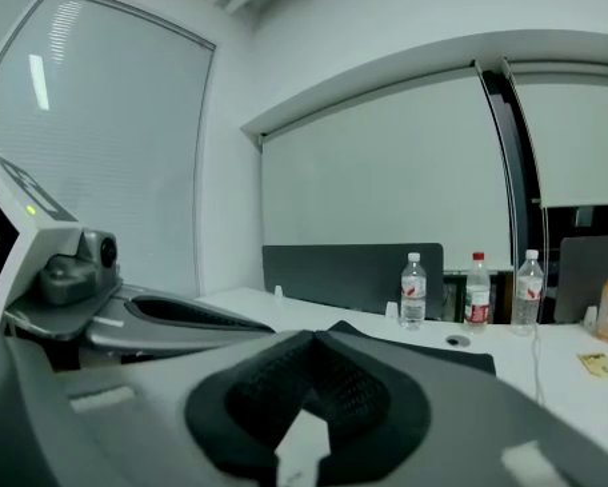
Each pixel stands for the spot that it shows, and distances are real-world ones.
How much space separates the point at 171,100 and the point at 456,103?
1.38m

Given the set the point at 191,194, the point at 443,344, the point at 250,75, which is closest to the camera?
the point at 443,344

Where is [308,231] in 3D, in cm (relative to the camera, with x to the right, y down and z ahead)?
(2.4, -6.3, 106.3)

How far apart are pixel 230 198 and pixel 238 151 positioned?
0.31m

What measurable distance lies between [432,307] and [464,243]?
28.9 cm

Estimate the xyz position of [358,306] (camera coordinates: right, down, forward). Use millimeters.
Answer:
(196, 233, 713)

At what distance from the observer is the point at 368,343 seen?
91 mm

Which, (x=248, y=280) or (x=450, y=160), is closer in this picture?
(x=450, y=160)

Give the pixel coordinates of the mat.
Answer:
(454,359)

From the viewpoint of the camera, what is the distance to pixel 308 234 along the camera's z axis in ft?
3.49

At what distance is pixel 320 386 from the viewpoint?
0.331 feet

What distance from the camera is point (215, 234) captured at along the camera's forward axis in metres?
1.09

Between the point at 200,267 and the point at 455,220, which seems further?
the point at 200,267

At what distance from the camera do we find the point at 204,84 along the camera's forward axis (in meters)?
0.96

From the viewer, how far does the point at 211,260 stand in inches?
42.11

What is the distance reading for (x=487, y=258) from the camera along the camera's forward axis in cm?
57.1

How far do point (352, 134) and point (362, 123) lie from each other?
0.07 m

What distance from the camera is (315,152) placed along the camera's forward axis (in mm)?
1007
